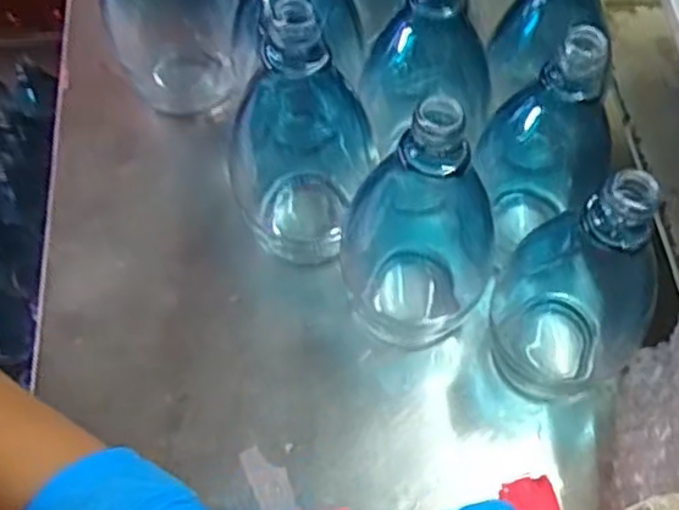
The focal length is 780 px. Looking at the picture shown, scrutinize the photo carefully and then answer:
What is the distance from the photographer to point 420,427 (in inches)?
15.25

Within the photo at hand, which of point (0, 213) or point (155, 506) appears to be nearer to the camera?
point (155, 506)

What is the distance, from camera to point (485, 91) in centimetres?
47.3

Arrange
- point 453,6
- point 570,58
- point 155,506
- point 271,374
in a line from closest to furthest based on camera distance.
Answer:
1. point 155,506
2. point 570,58
3. point 453,6
4. point 271,374

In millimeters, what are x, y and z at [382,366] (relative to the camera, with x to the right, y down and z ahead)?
(23, 58, 405)

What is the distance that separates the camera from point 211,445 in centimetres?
38.9

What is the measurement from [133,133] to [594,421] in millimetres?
324

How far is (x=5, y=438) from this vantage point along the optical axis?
1.057 ft

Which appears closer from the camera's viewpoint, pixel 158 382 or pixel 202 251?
pixel 158 382

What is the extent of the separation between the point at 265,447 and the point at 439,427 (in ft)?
0.28

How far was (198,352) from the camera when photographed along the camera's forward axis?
41.6 cm

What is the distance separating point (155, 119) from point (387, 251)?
0.18 metres

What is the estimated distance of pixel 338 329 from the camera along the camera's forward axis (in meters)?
0.42

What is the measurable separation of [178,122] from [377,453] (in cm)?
24.6

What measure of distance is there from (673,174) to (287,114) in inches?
8.42

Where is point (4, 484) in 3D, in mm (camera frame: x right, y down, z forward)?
(-126, 88, 319)

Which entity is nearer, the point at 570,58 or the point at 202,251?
the point at 570,58

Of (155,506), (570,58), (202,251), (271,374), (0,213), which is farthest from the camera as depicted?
(0,213)

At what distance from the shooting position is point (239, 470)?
1.254ft

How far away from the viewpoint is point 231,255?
1.463 ft

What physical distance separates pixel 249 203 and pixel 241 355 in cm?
8.1

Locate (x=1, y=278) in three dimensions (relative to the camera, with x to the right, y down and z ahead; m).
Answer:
(-0.403, 0.030, 1.024)

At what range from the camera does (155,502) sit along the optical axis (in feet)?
0.97
